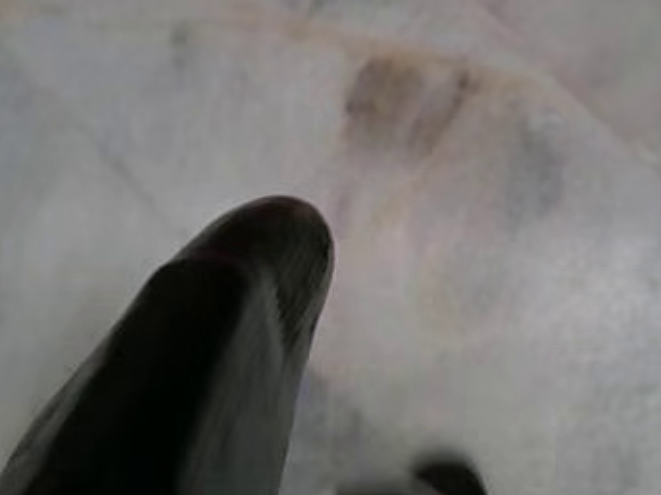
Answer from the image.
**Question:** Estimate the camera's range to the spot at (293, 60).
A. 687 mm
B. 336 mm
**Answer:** A

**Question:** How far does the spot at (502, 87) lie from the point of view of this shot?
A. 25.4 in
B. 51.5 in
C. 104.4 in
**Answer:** A

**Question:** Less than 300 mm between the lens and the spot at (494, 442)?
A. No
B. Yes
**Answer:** A

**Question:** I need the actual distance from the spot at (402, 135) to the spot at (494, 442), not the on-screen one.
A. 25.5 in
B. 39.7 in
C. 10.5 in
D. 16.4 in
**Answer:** C

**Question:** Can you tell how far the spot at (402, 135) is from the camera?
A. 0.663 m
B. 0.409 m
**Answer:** A

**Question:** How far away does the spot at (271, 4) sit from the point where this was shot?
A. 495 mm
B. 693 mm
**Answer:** B

